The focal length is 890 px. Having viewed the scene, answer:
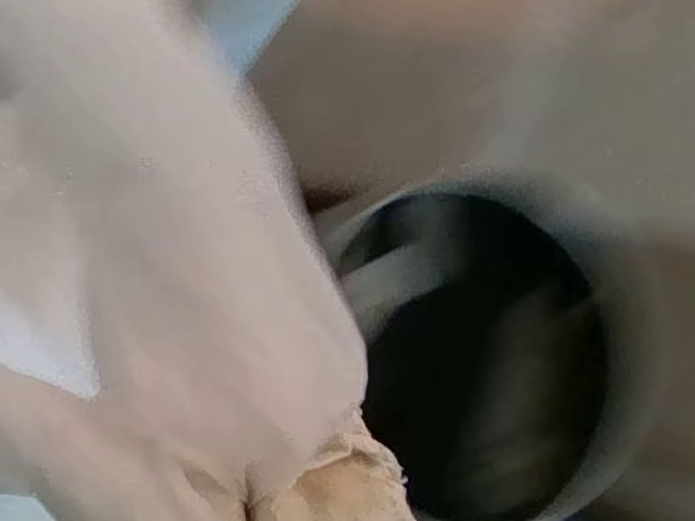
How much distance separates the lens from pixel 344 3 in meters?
0.824

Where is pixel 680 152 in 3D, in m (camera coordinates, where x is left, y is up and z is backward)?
(-0.297, 0.096, -0.925)

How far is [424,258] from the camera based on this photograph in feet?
1.775

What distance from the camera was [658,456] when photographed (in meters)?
0.904

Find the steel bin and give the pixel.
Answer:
(484, 357)

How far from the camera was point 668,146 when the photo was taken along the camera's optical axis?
3.018 ft

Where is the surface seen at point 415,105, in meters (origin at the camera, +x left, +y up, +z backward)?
(-0.054, 0.134, -0.833)

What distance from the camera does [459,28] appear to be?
856 mm

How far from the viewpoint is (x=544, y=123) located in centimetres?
87.4

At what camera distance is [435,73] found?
0.843 metres

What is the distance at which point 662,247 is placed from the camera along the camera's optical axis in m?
0.915
